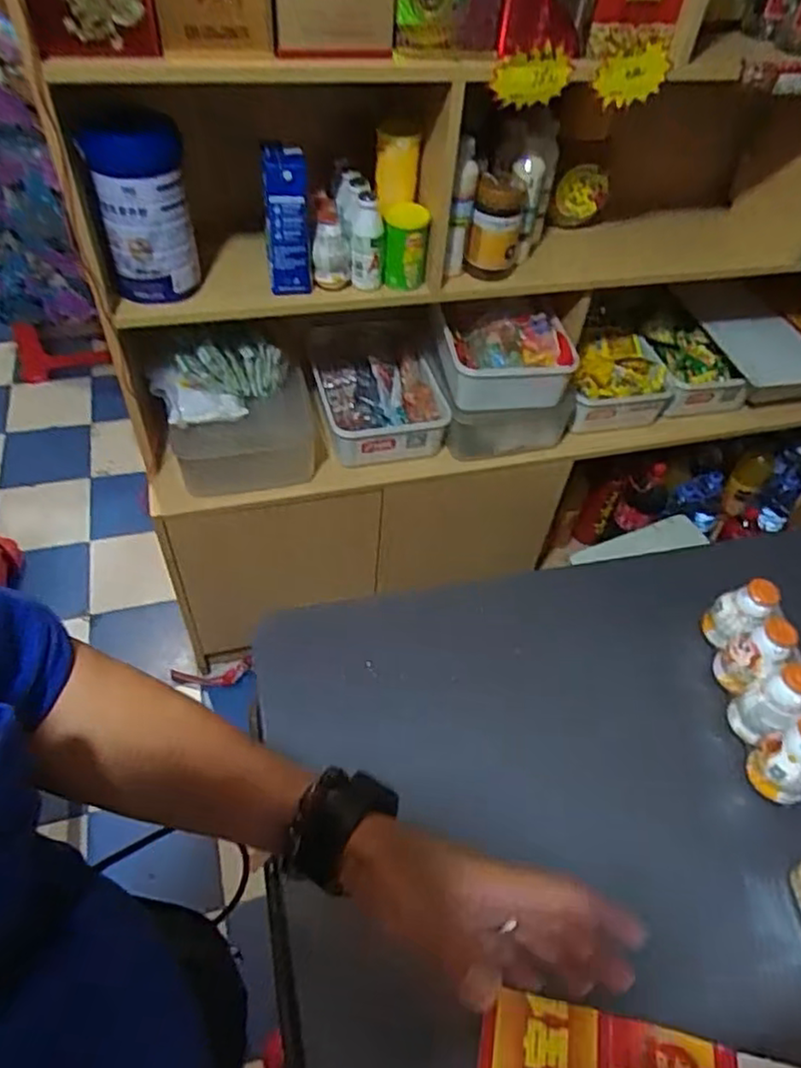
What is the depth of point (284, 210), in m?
0.964
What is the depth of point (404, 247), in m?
1.028
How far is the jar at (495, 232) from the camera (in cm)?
108.3
